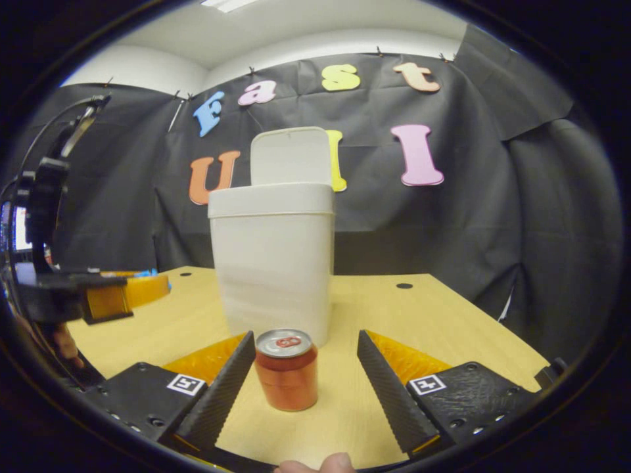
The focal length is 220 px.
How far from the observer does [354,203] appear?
77.5 centimetres

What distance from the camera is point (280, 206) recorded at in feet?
0.938

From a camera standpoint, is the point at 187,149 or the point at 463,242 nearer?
the point at 463,242

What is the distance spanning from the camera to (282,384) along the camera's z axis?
149 mm

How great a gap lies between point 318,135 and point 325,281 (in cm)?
37.1

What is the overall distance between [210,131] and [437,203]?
4.051ft

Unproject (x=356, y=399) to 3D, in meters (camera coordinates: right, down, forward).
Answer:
(0.053, 0.223, 0.177)

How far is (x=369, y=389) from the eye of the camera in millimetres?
193

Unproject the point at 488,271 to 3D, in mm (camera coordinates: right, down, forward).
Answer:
(704, 149, 624)

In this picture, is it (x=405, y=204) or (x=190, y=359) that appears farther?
(x=405, y=204)

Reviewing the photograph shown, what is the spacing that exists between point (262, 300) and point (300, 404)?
0.605ft

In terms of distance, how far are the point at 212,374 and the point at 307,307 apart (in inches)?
9.24

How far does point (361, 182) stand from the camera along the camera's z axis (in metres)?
0.766

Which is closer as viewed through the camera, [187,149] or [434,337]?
[434,337]

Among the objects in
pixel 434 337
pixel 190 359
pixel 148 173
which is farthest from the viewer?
pixel 148 173

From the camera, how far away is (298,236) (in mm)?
290

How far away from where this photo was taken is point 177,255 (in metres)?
1.006

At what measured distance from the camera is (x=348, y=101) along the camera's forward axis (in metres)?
0.772

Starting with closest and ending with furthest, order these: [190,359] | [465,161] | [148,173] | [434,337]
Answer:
1. [190,359]
2. [434,337]
3. [465,161]
4. [148,173]

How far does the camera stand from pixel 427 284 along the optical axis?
0.615 metres

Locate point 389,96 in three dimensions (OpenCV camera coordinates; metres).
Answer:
(0.340, -0.729, 0.709)

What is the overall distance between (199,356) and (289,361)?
9.2 cm

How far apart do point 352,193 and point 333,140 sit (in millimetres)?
278
